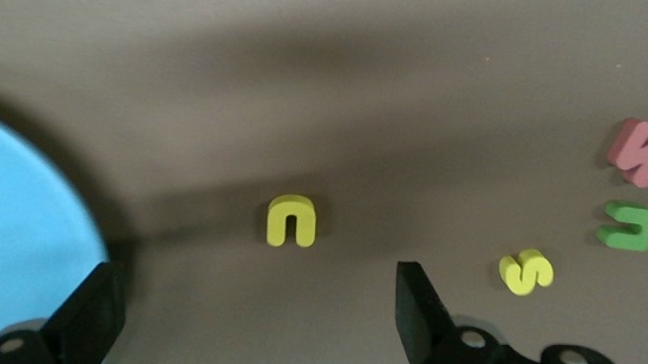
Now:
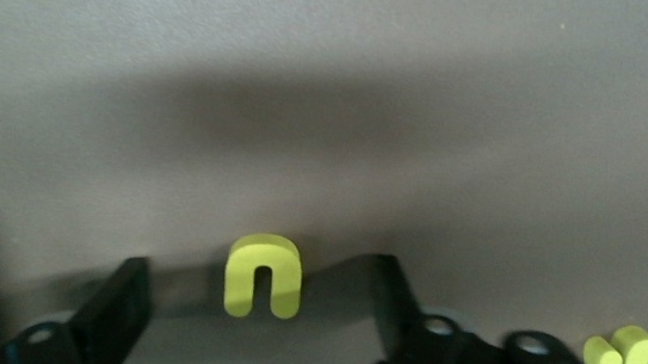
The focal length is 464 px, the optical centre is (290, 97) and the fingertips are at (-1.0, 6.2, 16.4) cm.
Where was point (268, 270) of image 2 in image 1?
[294, 217]
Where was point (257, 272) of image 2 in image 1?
[287, 219]
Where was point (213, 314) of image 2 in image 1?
[258, 245]
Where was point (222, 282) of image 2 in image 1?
[265, 224]
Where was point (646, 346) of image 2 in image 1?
[537, 261]
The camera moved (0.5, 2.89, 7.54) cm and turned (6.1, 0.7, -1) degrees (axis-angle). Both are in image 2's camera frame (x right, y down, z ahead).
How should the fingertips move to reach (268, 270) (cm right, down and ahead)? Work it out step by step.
Match in image 1: (294, 217)
Lens distortion: small
Without the rotation = (294, 217) rotated by (-6.1, -0.7, 1) degrees = (286, 271)
Shift in x = 286 − 268 = 18 px
Pixels from centre = 286 − 290 = -4 px
Depth = (focal length × move right − pixels from centre × move ahead) ÷ shift = (464 × 0.5 − (-4) × 7.54) ÷ 18 = (232 − (-30.16)) ÷ 18 = 262.16 ÷ 18 = 14.6 cm
Right of the camera = (x − centre x) × depth ÷ focal length = (268 − 290) × 14.6 ÷ 464 = -0.7 cm
Down from the camera = (y − centre y) × depth ÷ focal length = (270 − 97) × 14.6 ÷ 464 = 5.4 cm
From the fingertips = (right, down, depth) − fingertips = (-0.7, 5.4, 14.6) − (-1.0, 6.2, 16.4) = (0.3, -0.8, -1.8) cm
If I closed now, would that point be between the fingertips? yes
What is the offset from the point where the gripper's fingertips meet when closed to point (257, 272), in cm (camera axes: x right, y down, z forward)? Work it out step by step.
Match in image 1: (287, 219)
Lens distortion: small
Without the rotation = (287, 219) rotated by (-6.1, -0.7, 1) degrees = (278, 273)
Shift in x = 278 − 257 = 21 px
Pixels from centre = 278 − 290 = -12 px
Depth = (focal length × move right − pixels from centre × move ahead) ÷ shift = (464 × 0.5 − (-12) × 7.54) ÷ 21 = (232 − (-90.48)) ÷ 21 = 322.48 ÷ 21 = 15.4 cm
Right of the camera = (x − centre x) × depth ÷ focal length = (257 − 290) × 15.4 ÷ 464 = -1.1 cm
Down from the camera = (y − centre y) × depth ÷ focal length = (272 − 97) × 15.4 ÷ 464 = 5.8 cm
From the fingertips = (right, down, depth) − fingertips = (-1.1, 5.8, 15.4) − (-1.0, 6.2, 16.4) = (-0.1, -0.4, -1.0) cm
If I closed now, would that point be between the fingertips? yes
